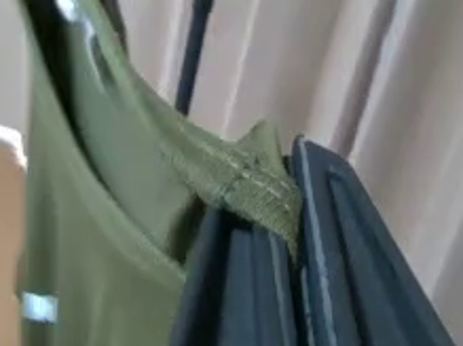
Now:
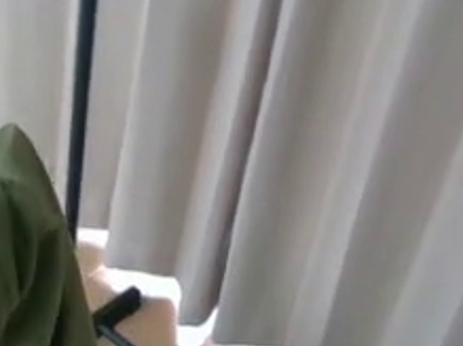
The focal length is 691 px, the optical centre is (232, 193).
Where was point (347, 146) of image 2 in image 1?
[428, 221]
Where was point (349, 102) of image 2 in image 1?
[434, 178]
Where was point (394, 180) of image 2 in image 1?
out of view
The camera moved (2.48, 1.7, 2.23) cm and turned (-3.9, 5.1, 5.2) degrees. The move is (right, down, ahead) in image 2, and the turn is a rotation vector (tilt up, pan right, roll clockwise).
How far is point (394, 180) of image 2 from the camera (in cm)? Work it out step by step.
Match in image 1: out of view, so can't triangulate
Depth ~ 88.5 cm
